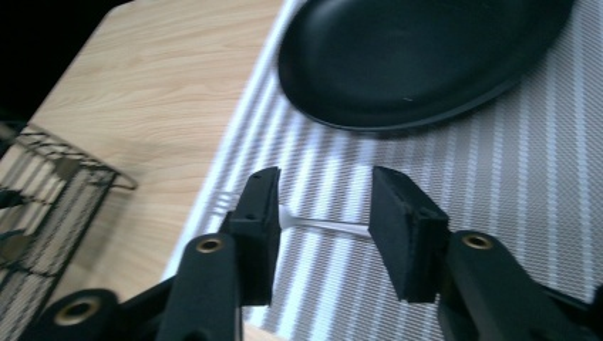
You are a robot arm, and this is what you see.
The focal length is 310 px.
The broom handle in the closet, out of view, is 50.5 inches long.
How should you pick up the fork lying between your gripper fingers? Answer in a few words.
Grip its handle gently from above.
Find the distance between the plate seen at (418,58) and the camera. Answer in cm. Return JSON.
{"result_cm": 22.8}
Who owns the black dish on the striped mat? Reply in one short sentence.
I can't tell from the photo who owns it.
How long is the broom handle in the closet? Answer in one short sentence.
The broom handle is 50.5 inches long.
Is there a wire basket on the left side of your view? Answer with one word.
Yes
